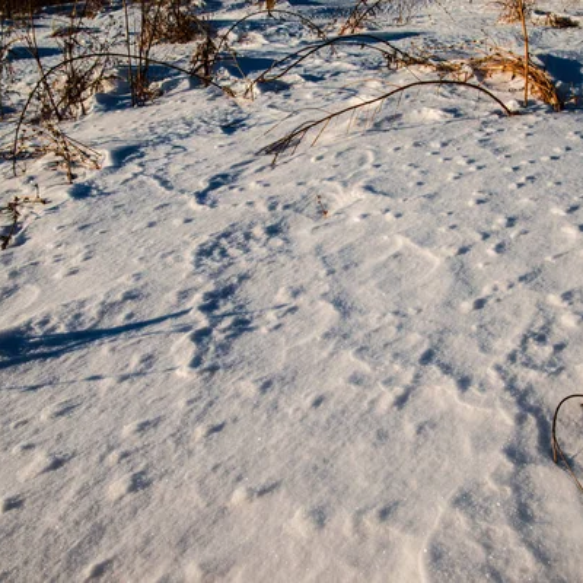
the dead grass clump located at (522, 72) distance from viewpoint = 2.3 meters
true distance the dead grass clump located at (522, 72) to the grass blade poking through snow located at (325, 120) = 0.8 meters
